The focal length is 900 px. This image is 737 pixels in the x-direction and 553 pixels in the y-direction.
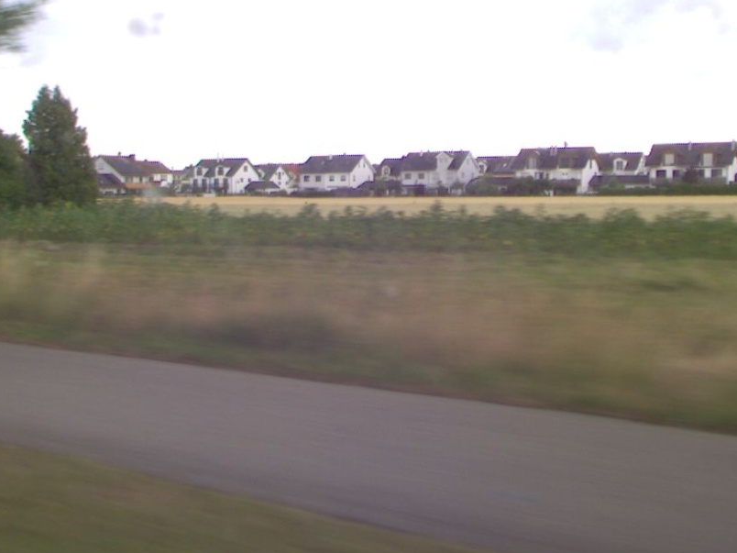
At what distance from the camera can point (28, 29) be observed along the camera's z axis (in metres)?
8.94

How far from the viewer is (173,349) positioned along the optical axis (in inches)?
369

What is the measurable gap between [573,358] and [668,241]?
19.0 metres

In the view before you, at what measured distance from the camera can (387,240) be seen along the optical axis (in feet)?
97.8

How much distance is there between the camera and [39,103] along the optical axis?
4766 cm

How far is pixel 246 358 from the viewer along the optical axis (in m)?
8.78

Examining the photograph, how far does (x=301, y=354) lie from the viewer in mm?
8735

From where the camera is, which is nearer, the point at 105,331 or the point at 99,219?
the point at 105,331

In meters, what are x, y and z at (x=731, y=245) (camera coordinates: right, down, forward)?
(9.57, -0.80, 23.79)

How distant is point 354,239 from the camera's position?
95.8 ft

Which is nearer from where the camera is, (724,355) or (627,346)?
(627,346)

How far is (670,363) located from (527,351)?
1.17 meters

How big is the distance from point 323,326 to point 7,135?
39.2 metres

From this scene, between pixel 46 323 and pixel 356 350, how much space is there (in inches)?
179

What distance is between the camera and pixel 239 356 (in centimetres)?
887

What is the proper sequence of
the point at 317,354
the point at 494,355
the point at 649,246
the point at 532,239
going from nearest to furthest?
the point at 494,355
the point at 317,354
the point at 649,246
the point at 532,239

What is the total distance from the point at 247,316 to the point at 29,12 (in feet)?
12.5

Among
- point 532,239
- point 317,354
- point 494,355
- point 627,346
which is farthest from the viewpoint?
point 532,239

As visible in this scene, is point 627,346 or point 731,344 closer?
point 627,346

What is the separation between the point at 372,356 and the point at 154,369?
82.8 inches

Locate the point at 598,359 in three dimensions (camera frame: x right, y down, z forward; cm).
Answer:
(193, 67, 766)

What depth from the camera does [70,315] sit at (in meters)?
10.9

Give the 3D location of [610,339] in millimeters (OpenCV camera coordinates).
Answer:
(2046, 509, 7712)
